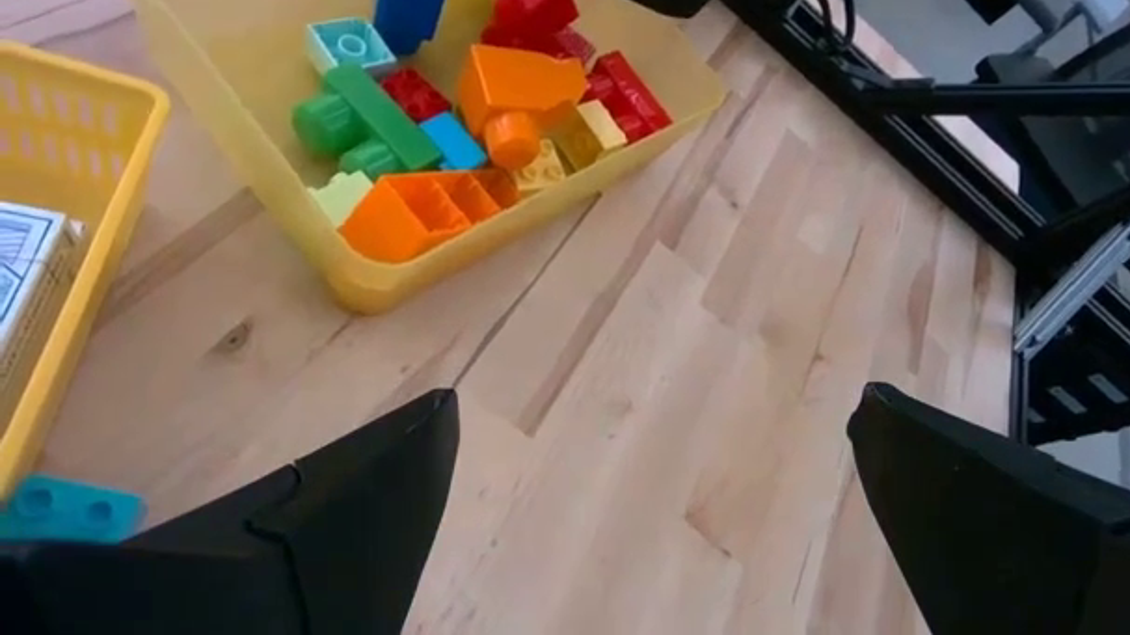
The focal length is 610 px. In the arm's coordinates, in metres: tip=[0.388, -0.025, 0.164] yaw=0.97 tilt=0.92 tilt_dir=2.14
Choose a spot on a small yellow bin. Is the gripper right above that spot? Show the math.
Small yellow bin: pixel (84, 114)
Going straight down, the gripper lands at: (431, 526)
Error right in the picture ≈ -0.151 m
Error up in the picture ≈ 0.129 m
Picture right, in the arm's axes = (cos(yaw), sin(yaw)) = (cos(0.97), sin(0.97)) = (0.565, 0.825)
Picture up, in the arm's axes = (-sin(yaw), cos(yaw)) = (-0.825, 0.565)
Move = error right × picture right + error up × picture up = -0.151 × (0.565, 0.825) + 0.129 × (-0.825, 0.565) = (-0.192, -0.052) m
Target = tip + move = (0.388, -0.025) + (-0.192, -0.052) = (0.196, -0.077) m
Distance to move = √((-0.192)² + (-0.052)²) = 0.199 m
Lined up (within 0.02 m)? 0.199 ≥ 0.02, so no
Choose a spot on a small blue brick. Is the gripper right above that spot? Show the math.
Small blue brick: pixel (466, 157)
Going straight down, the gripper lands at: (431, 526)
Error right in the picture ≈ -0.012 m (measured parallel to the ground, though from here the point appears right of the landing spot)
Error up in the picture ≈ 0.165 m
Picture right, in the arm's axes = (cos(yaw), sin(yaw)) = (cos(0.97), sin(0.97)) = (0.565, 0.825)
Picture up, in the arm's axes = (-sin(yaw), cos(yaw)) = (-0.825, 0.565)
Move = error right × picture right + error up × picture up = -0.012 × (0.565, 0.825) + 0.165 × (-0.825, 0.565) = (-0.143, 0.083) m
Target = tip + move = (0.388, -0.025) + (-0.143, 0.083) = (0.245, 0.058) m
Distance to move = √((-0.143)² + 0.083²) = 0.165 m
Lined up (within 0.02 m)? 0.165 ≥ 0.02, so no
